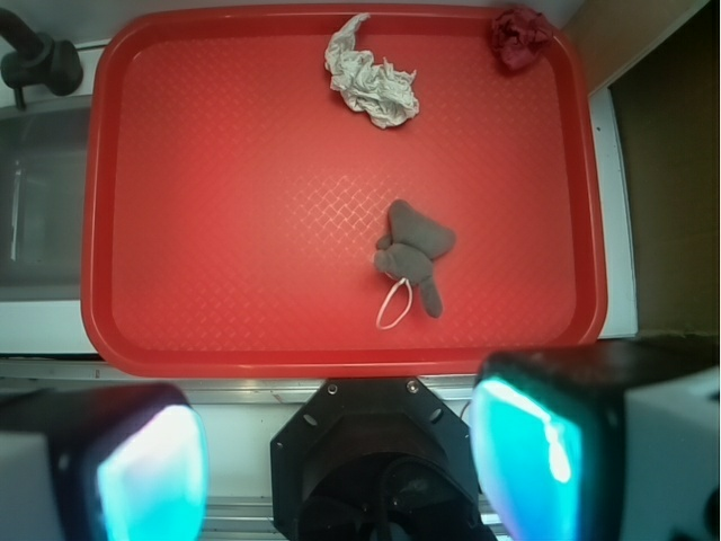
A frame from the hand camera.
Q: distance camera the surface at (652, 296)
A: 301 mm
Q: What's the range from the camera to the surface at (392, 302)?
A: 298 mm
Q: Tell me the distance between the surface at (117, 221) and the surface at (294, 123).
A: 168 mm
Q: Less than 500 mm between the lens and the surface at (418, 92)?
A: yes
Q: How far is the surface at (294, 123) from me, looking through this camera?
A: 309 mm
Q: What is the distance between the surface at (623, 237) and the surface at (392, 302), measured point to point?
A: 218 mm
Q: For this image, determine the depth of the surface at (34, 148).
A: 315 mm
